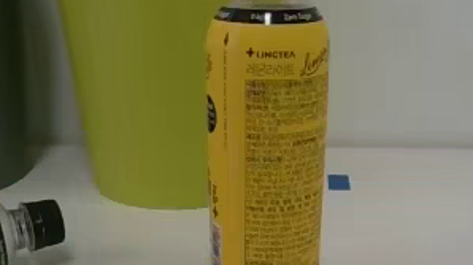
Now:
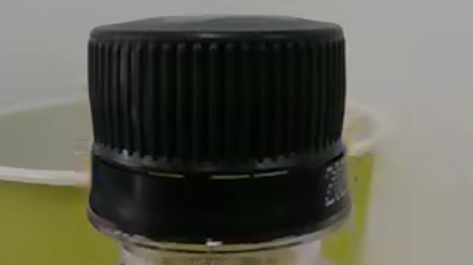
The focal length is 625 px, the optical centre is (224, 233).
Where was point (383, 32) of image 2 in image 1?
out of view
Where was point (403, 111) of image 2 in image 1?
out of view
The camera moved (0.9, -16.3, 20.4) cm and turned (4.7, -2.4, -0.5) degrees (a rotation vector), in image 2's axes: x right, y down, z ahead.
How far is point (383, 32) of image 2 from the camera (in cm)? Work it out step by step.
Same point in image 1: out of view, so can't triangulate
Depth by eye ≈ 35.8 cm
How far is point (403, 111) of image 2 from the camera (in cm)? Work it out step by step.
Same point in image 1: out of view, so can't triangulate
Depth by eye ≈ 37.4 cm
